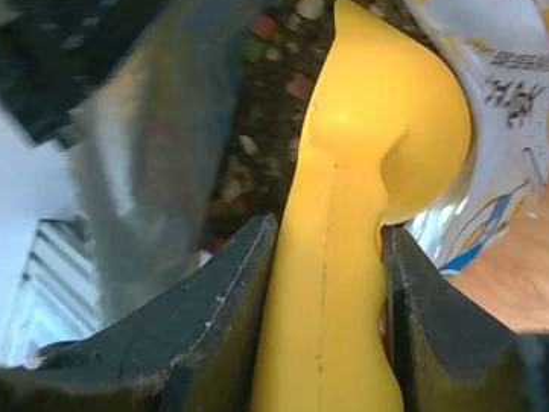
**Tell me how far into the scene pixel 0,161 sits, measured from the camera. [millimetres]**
approximately 801 mm

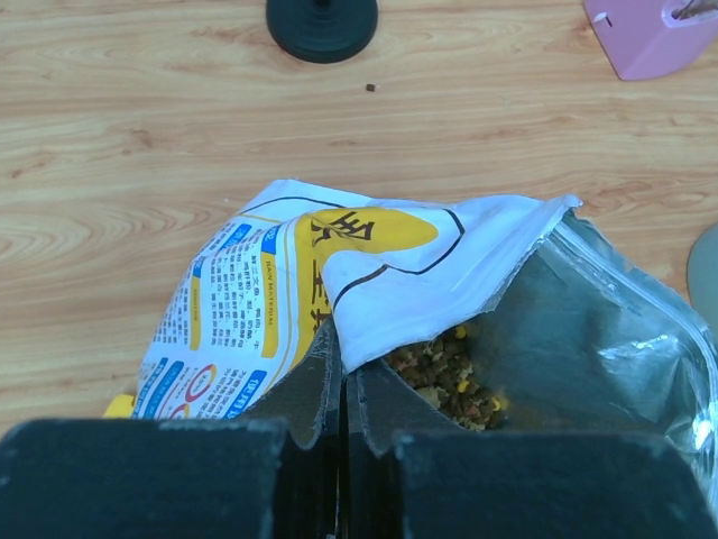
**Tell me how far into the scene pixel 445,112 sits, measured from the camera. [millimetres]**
approximately 468 mm

